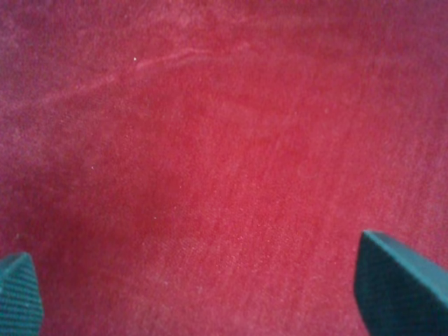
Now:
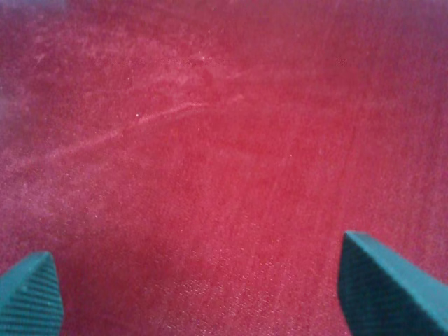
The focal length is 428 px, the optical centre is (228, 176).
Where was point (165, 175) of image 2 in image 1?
[164, 127]
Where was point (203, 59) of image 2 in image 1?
out of view
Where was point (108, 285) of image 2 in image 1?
[106, 239]
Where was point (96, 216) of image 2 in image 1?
[92, 168]
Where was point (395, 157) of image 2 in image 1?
[402, 120]
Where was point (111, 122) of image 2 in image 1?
[107, 65]
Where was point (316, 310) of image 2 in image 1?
[310, 272]
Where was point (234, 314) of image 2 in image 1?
[230, 273]
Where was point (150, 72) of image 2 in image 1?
[149, 10]
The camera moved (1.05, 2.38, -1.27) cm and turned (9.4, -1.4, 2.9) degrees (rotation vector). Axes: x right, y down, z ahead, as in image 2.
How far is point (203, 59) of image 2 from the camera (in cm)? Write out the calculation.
Match in image 1: out of view, so can't triangulate
Depth by eye: about 47.6 cm
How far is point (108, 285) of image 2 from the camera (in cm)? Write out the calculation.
Match in image 1: (106, 239)
Lens distortion: small
With the camera's turn undone = (106, 239) rotated by (-9.4, 1.4, -2.9) degrees = (118, 319)
Shift in y = 319 - 285 = 34 px
Pixels from centre = 319 - 176 = 143 px
Depth = (focal length * move down - pixels from centre * move ahead) / shift = (428 * 2.38 - 143 * (-1.27)) / 34 = (1018.64 - (-181.61)) / 34 = 1200.25 / 34 = 35.3 cm
